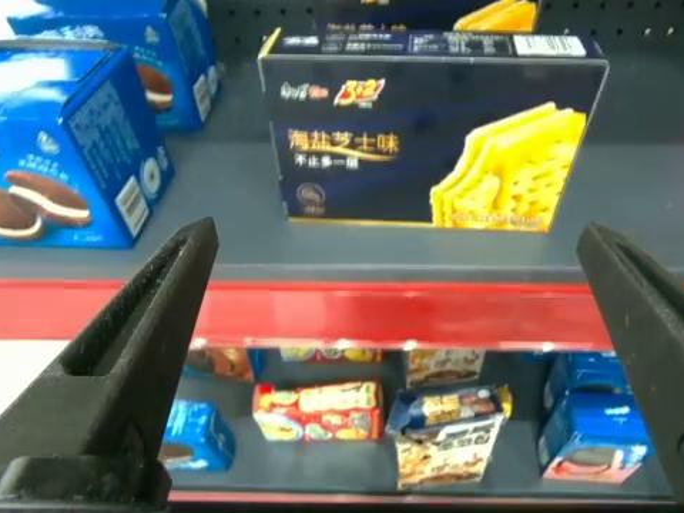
- Estimate the distance from the camera to pixel column 525, row 339.
- Around 260 millimetres
- Find a dark blue cracker box and give the pixel.
- column 432, row 136
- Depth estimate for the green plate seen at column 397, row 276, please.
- I don't see a green plate.
- depth from camera for pixel column 663, row 409
- Around 86 millimetres
